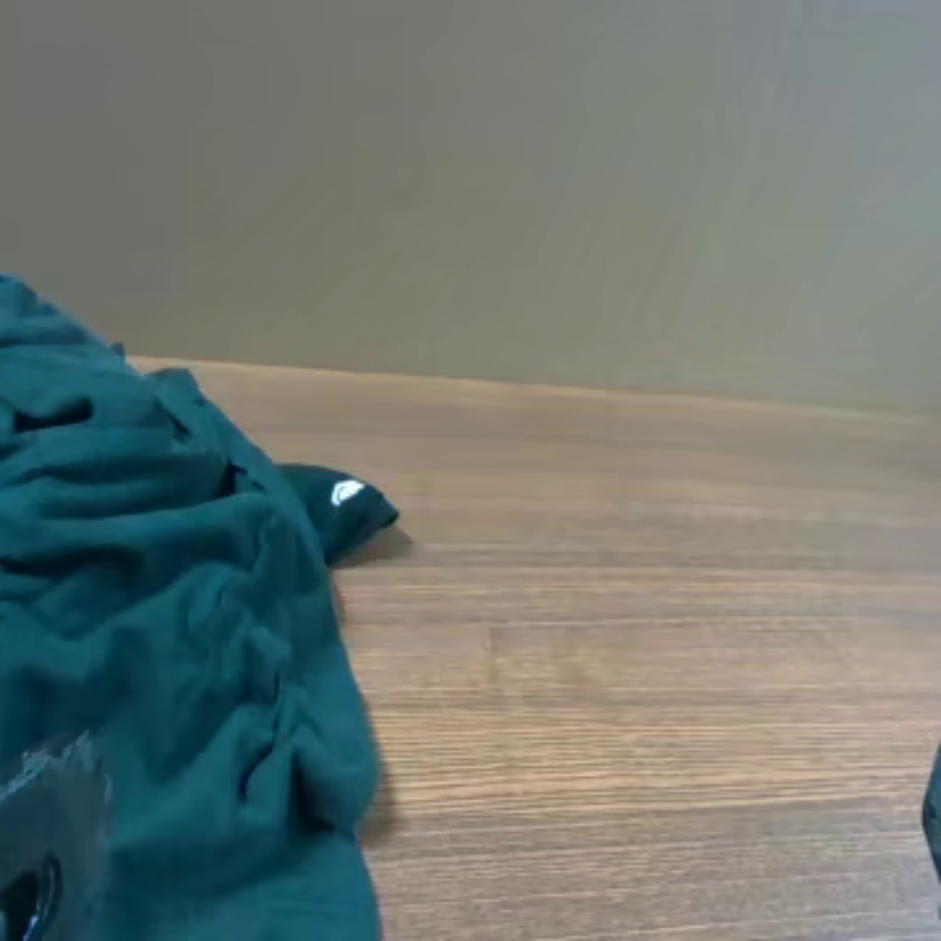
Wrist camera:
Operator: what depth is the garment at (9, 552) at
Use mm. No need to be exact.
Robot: 280
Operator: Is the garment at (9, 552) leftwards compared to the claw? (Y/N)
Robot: Y.
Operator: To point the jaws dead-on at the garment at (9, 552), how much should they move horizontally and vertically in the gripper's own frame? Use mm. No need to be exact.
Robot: 171 left; 75 down
